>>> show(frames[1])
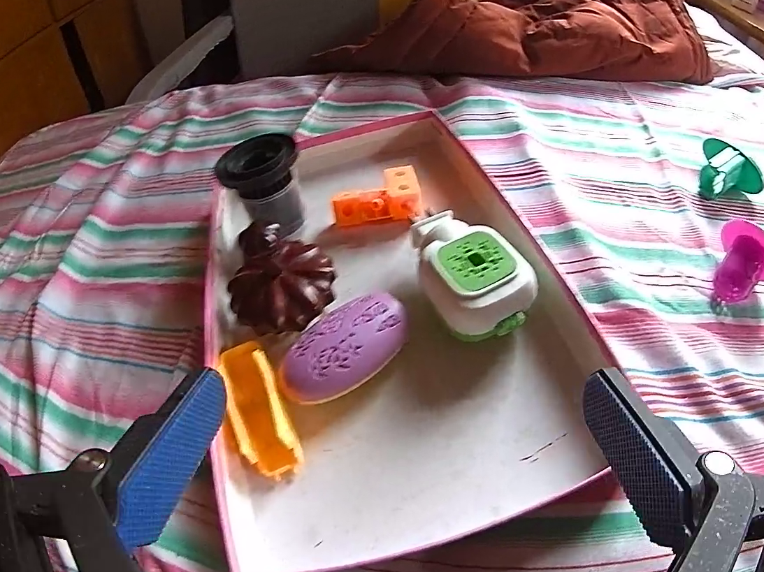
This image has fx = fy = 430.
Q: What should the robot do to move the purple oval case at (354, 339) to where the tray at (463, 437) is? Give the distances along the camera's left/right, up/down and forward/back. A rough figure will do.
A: right: 2 inches; down: 2 inches; back: 1 inch
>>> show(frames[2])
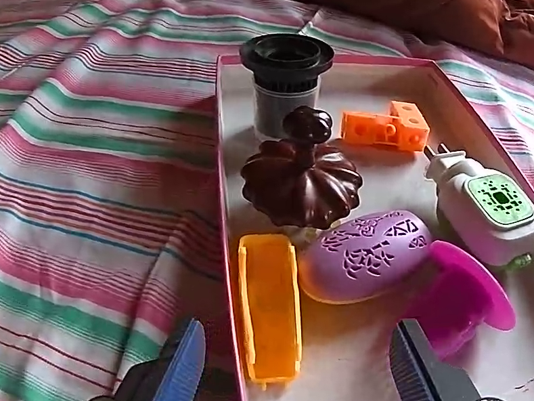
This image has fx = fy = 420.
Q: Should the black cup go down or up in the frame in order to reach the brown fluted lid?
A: down
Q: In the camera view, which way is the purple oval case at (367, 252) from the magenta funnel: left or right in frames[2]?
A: left
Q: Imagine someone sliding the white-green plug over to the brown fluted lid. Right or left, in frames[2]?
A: left
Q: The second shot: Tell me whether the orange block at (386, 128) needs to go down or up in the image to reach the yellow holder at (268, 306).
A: down
